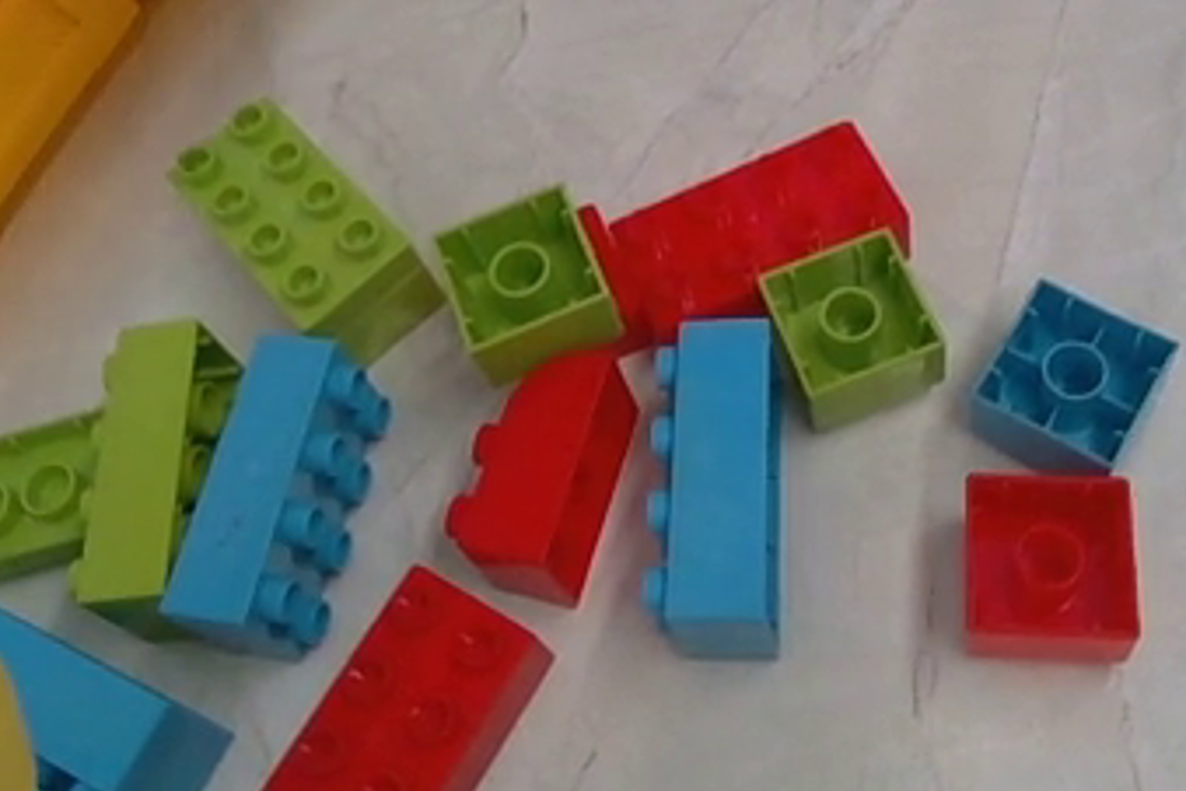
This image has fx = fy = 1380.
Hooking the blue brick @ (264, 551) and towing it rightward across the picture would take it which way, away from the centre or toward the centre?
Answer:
Toward the centre.
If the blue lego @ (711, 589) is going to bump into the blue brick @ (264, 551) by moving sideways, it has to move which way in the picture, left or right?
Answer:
Left.
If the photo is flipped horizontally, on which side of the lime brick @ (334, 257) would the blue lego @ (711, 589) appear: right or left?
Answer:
Left.
